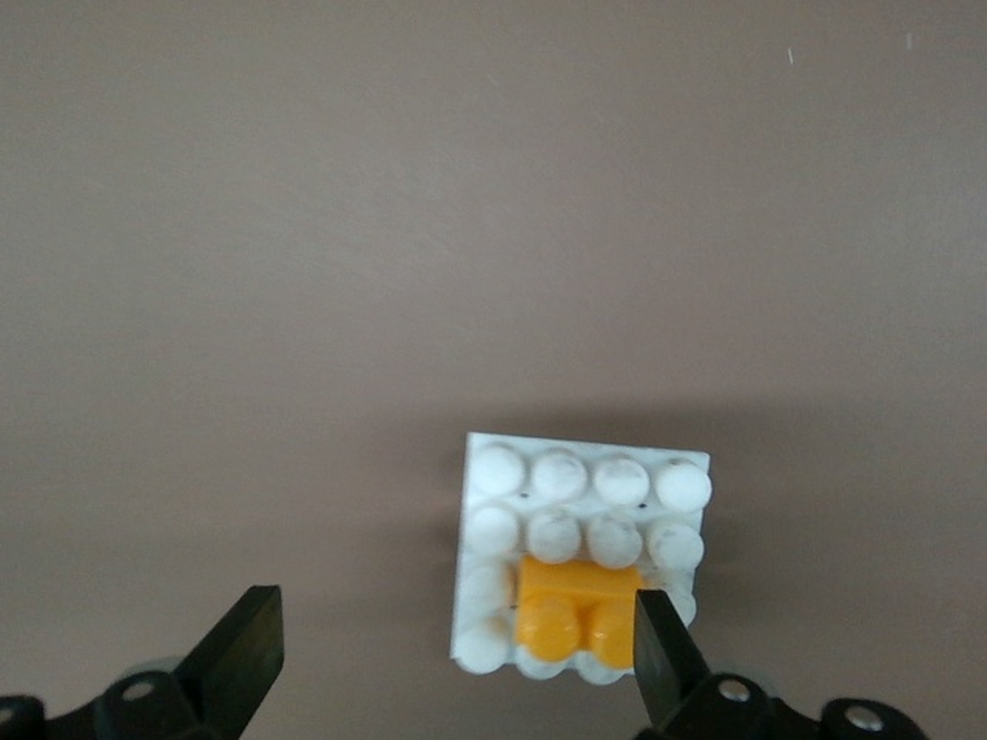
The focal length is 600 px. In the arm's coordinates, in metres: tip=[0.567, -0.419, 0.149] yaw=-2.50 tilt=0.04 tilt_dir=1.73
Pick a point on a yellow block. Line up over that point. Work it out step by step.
Yellow block: at (579, 609)
Going straight down, the gripper lands at: (483, 465)
Offset right in the picture ≈ 0.046 m
Offset up in the picture ≈ -0.066 m
Picture right, in the arm's axes = (cos(yaw), sin(yaw)) = (cos(-2.50), sin(-2.50)) = (-0.801, -0.598)
Picture up, in the arm's axes = (-sin(yaw), cos(yaw)) = (0.598, -0.801)
Move = offset right × picture right + offset up × picture up = 0.046 × (-0.801, -0.598) + (-0.066) × (0.598, -0.801) = (-0.076, 0.025) m
Target = tip + move = (0.567, -0.419) + (-0.076, 0.025) = (0.491, -0.394) m
Length of the move = √((-0.076)² + 0.025²) = 0.080 m
Lined up to begin with (within 0.02 m)? 0.080 ≥ 0.02, so no
